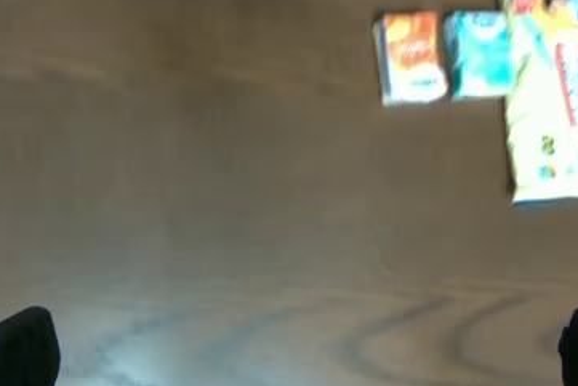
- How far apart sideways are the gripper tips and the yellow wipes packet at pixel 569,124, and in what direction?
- 9.3 inches to the right.
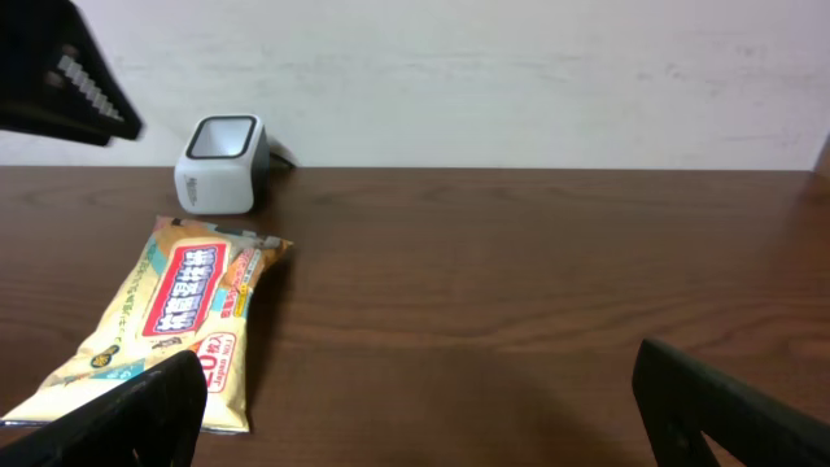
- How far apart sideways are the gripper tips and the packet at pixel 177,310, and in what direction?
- 6.7 inches to the left.
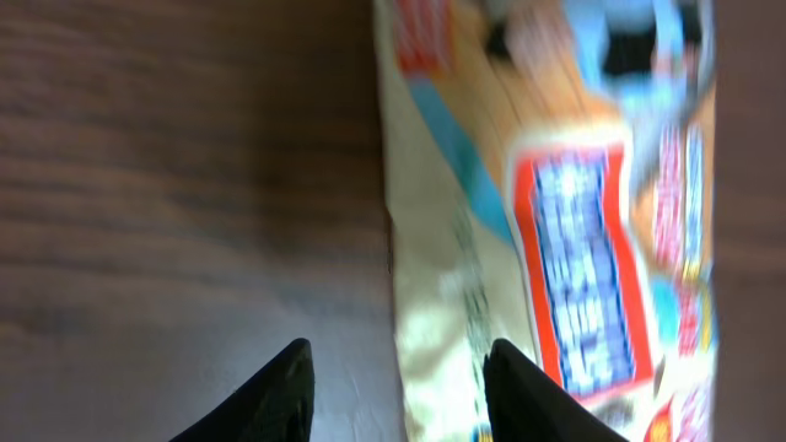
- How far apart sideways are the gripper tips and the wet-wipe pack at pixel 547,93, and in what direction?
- 1.8 inches to the right.
